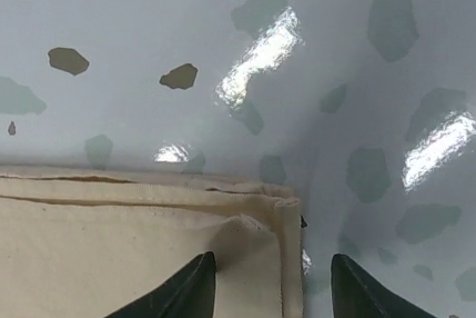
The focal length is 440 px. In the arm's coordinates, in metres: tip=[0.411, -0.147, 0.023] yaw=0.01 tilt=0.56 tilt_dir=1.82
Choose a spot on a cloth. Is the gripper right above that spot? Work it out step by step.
Cloth: at (27, 255)
Going straight down, the gripper lands at: (276, 254)
Gap right in the image ~ -0.100 m
Gap up in the image ~ -0.007 m
Image right, in the arm's axes = (cos(yaw), sin(yaw)) = (cos(0.01), sin(0.01)) = (1.000, 0.010)
Image up, in the arm's axes = (-sin(yaw), cos(yaw)) = (-0.010, 1.000)
Move = gap right * image right + gap up * image up = -0.100 * (1.000, 0.010) + (-0.007) * (-0.010, 1.000) = (-0.100, -0.008) m
Target = tip + move = (0.411, -0.147) + (-0.100, -0.008) = (0.311, -0.155) m
Length of the move = sqrt((-0.100)**2 + (-0.008)**2) = 0.100 m
Lined up (within 0.02 m)? 0.100 >= 0.02, so no
